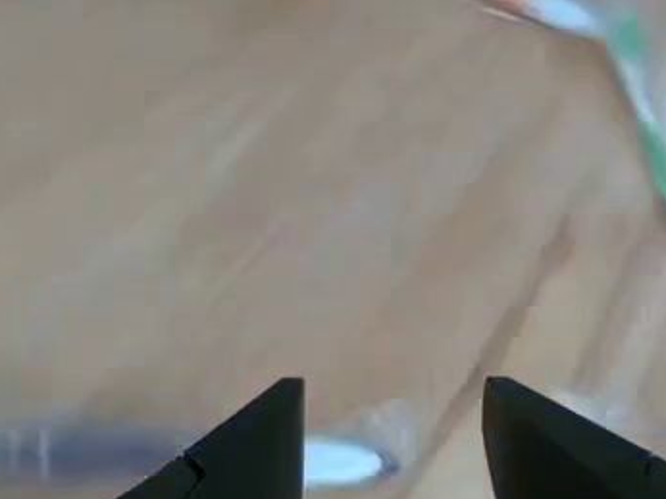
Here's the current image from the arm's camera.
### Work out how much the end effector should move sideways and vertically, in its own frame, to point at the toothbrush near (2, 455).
8.3 centimeters left; 2.5 centimeters down

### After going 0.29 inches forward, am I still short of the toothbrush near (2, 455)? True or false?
true

